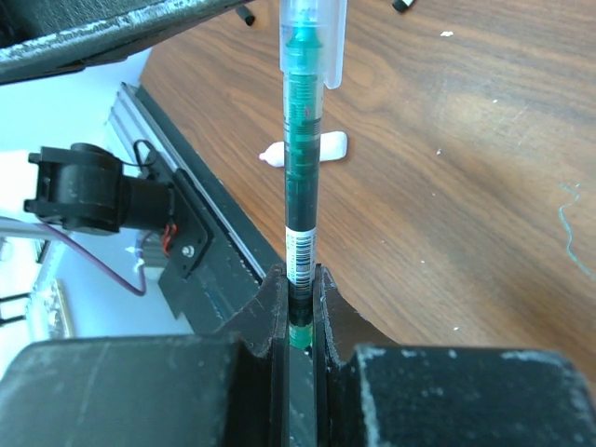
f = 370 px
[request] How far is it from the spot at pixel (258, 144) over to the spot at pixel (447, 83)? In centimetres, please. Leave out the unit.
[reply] 19.7
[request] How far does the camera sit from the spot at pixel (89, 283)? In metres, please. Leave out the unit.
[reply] 0.615
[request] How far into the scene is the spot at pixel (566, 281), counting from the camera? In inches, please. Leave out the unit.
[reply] 8.0
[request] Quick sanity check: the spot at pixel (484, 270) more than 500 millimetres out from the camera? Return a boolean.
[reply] false
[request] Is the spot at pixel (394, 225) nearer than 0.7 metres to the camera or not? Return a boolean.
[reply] true
